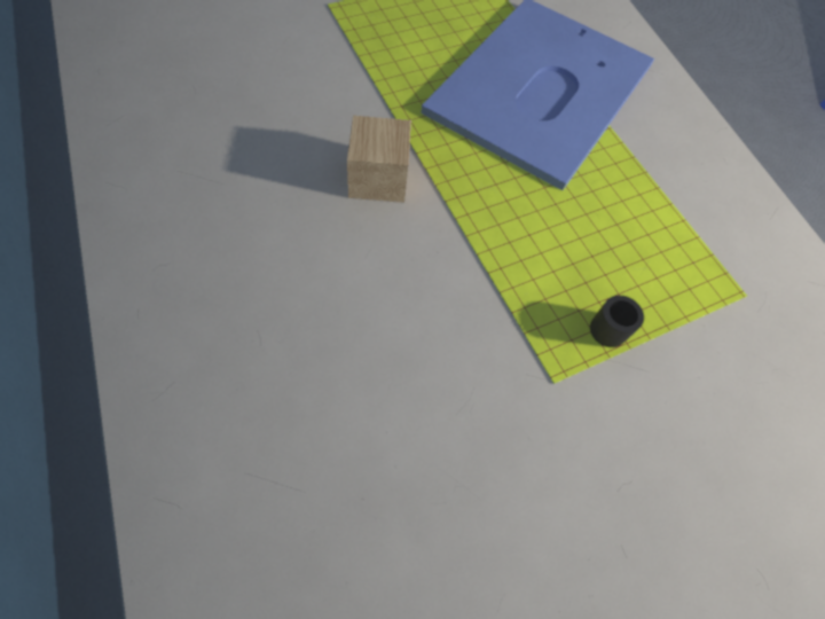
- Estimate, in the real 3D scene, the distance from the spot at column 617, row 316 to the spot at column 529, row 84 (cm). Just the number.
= 27.7
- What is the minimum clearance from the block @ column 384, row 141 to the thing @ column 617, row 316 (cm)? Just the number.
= 19.4
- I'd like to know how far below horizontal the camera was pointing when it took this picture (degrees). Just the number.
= 62
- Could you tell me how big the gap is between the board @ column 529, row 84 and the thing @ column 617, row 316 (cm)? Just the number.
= 13.0
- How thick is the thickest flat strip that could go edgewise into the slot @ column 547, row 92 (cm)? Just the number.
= 4.8
